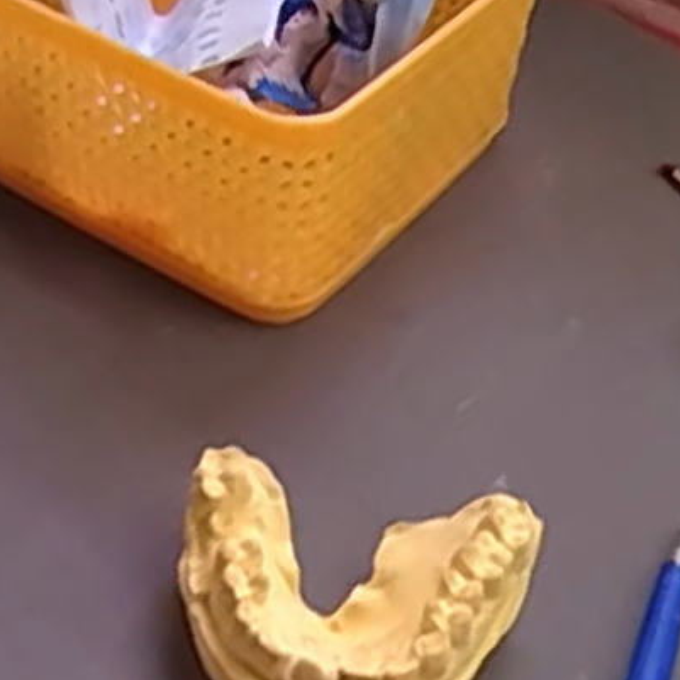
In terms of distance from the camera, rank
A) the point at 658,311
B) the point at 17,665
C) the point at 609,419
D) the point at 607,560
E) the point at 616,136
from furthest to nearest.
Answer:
the point at 616,136, the point at 658,311, the point at 609,419, the point at 607,560, the point at 17,665

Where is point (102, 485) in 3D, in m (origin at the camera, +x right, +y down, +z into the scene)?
(-0.054, 0.033, 0.287)

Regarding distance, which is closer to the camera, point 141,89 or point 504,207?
point 141,89

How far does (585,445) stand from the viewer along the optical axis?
310 millimetres

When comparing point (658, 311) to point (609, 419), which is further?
point (658, 311)

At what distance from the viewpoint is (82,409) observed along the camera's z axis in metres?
0.301

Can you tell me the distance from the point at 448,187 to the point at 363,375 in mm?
85

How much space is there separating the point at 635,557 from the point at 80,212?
6.64 inches

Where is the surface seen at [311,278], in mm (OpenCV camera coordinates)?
(-7, -15, 322)

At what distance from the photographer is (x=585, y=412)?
31.8cm

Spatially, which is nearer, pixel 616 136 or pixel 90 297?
pixel 90 297

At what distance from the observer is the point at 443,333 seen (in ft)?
1.085

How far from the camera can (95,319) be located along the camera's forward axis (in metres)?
0.328

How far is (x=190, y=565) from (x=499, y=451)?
0.085 meters

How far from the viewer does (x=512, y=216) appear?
37.3cm

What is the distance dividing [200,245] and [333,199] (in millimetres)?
38

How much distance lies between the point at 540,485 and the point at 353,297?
0.075 m

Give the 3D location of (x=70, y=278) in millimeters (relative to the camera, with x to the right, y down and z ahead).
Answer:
(-72, -16, 338)

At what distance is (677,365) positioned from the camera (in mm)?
336

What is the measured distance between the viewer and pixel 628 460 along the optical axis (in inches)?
12.13

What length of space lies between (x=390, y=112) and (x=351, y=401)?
7.1 cm

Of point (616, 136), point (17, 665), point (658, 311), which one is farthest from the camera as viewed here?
point (616, 136)

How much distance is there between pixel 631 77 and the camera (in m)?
0.431
